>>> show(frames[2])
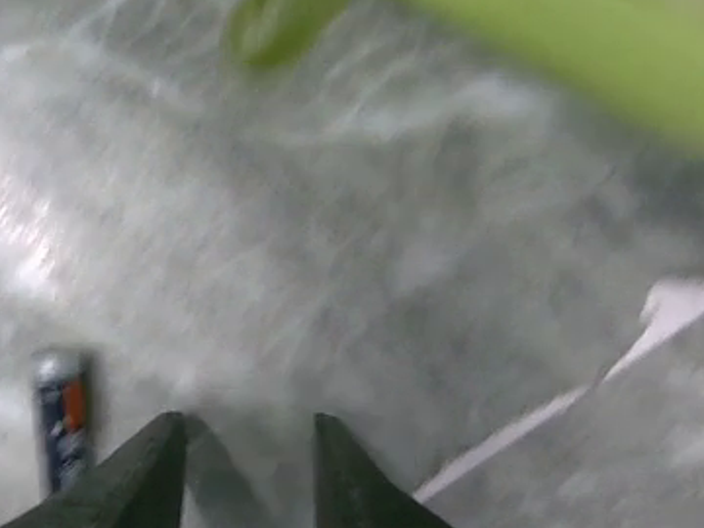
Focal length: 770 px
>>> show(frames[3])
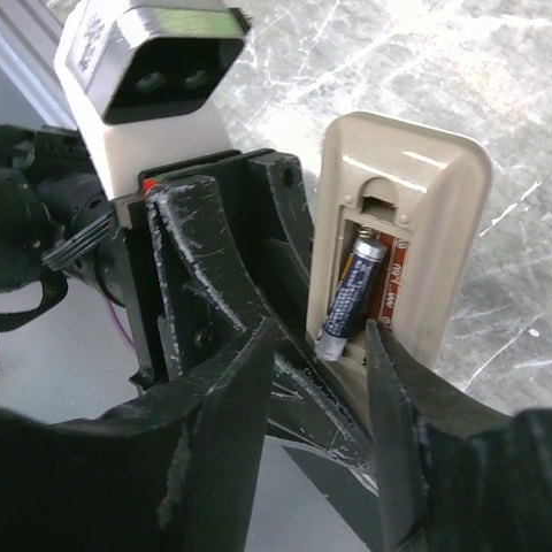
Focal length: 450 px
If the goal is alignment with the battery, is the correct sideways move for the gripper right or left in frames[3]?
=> Right
